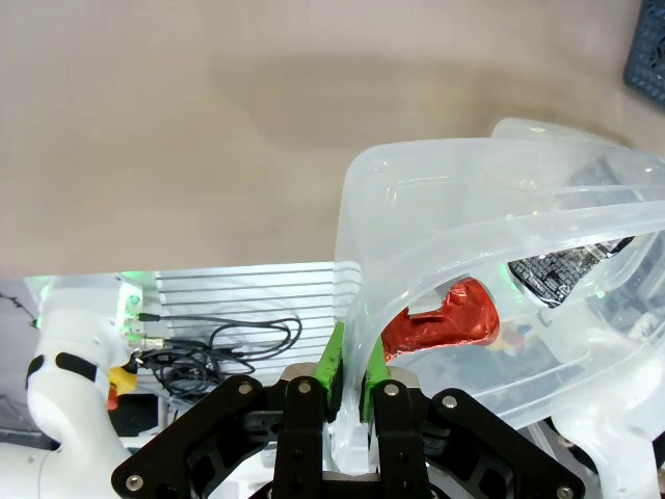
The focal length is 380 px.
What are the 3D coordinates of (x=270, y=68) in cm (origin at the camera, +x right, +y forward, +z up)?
(-4.4, 28.2, 15.6)

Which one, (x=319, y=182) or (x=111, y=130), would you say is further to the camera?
(x=319, y=182)

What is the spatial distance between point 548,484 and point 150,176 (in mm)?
325

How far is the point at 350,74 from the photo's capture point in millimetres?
311

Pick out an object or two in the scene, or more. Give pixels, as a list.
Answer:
- red can (446, 322)

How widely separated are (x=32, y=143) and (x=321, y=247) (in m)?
0.303

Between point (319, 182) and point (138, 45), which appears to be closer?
point (138, 45)

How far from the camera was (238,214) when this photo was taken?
0.347 m

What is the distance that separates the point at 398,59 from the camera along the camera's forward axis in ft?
1.047

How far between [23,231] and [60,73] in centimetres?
14.3

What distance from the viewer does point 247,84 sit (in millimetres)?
283

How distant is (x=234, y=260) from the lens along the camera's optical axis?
0.372 metres

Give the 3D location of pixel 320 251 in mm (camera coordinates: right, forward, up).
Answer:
(-4, 408, 7)

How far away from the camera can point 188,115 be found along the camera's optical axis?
27.7 cm

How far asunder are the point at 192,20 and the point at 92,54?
8.1 centimetres

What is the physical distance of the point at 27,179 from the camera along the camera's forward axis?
0.789 ft

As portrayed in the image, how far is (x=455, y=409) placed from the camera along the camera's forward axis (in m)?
0.101

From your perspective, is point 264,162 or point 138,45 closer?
point 138,45
